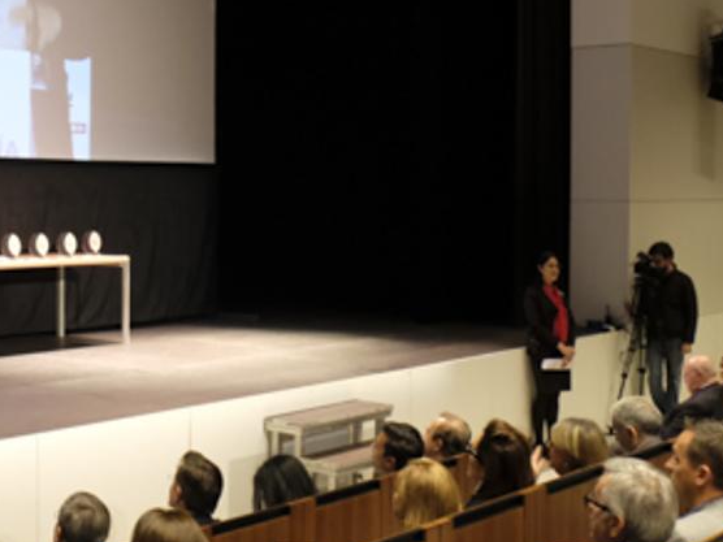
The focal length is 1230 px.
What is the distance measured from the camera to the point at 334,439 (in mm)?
6335

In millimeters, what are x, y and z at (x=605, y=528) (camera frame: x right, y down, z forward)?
(574, 608, 3013)

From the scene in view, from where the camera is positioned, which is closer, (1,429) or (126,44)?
(1,429)

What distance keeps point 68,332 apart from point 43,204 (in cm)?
101

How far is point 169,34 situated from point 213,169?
4.26 ft

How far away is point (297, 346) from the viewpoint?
8435 millimetres

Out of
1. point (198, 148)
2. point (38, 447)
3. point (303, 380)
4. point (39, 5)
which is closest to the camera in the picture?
point (38, 447)

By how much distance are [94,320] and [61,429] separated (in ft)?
14.7

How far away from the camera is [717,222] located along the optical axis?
34.7 feet

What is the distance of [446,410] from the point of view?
25.1 feet

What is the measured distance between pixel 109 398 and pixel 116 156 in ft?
12.3

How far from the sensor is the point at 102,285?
31.8ft

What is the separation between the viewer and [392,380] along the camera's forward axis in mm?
7135

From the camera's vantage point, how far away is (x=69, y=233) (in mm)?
9229

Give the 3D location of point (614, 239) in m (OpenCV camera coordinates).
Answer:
(1.88, -0.24, 9.40)

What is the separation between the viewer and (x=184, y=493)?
3856 mm

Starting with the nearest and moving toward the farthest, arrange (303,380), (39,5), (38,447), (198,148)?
1. (38,447)
2. (303,380)
3. (39,5)
4. (198,148)

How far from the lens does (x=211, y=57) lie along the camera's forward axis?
1034 cm

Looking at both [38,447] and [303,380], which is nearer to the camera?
[38,447]

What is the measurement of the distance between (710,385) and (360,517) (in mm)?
2080

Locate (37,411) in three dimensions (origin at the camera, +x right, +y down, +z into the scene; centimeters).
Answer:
(-151, 65, 565)

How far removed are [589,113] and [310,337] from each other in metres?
2.74
